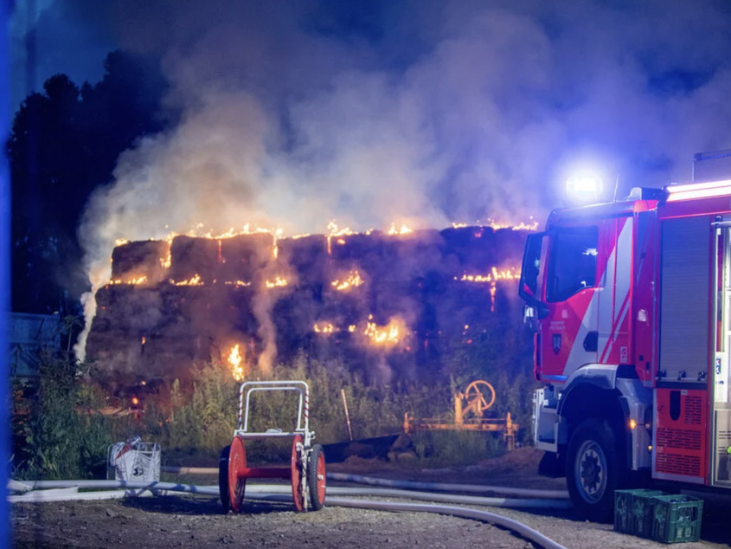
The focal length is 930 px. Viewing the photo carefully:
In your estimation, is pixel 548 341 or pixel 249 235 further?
pixel 249 235

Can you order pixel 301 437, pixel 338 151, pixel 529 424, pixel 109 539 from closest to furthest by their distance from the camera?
pixel 109 539
pixel 301 437
pixel 529 424
pixel 338 151

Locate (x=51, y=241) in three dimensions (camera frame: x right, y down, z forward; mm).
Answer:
(-12752, -1352, 37633)

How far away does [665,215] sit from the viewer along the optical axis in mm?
10209

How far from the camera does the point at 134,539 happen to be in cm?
929

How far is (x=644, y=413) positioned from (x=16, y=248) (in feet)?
104

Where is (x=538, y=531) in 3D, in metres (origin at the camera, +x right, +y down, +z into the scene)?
(1.82, 2.70, 9.75)

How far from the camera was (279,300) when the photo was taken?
2478cm

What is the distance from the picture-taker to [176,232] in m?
27.0

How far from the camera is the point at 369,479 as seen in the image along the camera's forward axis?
14.6 m

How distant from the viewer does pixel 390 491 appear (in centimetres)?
1328

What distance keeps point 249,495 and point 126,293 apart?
15019 mm

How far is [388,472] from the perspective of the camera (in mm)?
16782

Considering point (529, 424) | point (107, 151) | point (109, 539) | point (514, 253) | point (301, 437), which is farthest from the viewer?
point (107, 151)

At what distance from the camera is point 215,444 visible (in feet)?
64.9

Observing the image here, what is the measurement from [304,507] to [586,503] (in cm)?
339

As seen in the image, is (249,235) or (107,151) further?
(107,151)

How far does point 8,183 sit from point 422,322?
58.4 ft

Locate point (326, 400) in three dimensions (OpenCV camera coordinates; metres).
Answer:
(-0.89, 2.87, 21.11)

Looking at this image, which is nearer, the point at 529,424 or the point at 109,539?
the point at 109,539

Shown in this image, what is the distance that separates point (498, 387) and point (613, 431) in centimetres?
1001

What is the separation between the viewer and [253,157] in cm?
2824

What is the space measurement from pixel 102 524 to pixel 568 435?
5623mm
